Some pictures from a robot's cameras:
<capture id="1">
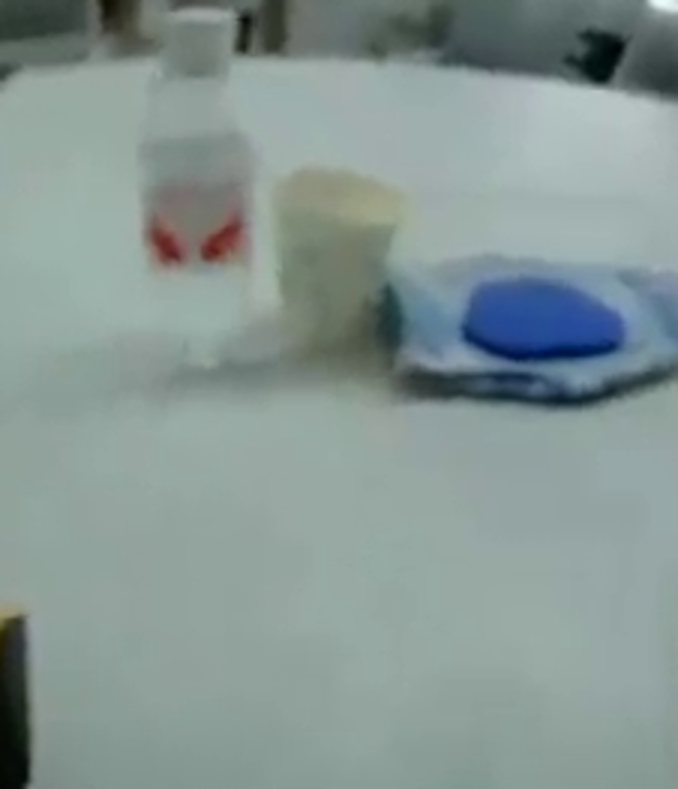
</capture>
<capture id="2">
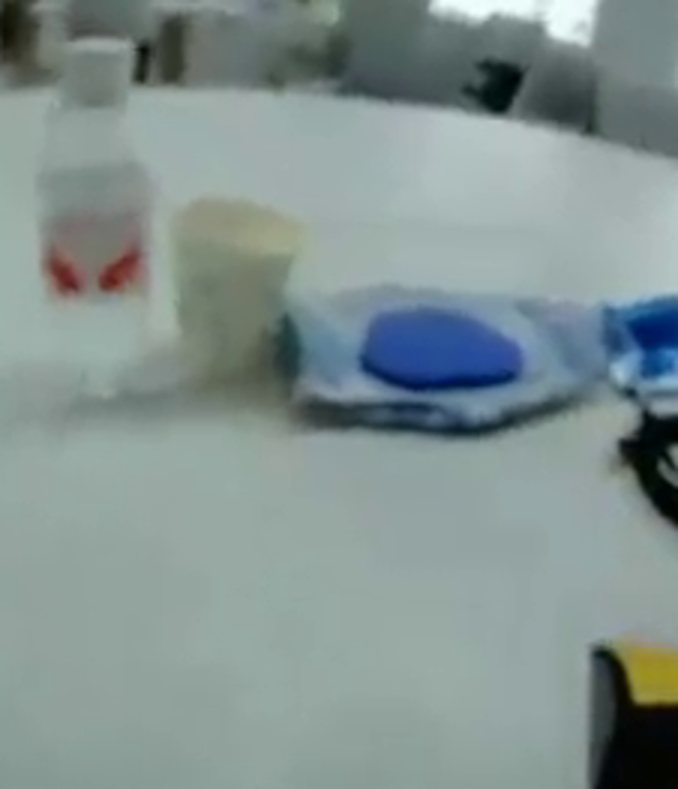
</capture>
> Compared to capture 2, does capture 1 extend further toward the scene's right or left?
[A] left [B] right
[A] left
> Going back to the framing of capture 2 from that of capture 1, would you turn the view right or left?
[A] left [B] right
[B] right
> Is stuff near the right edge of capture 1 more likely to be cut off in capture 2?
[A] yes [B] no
[B] no
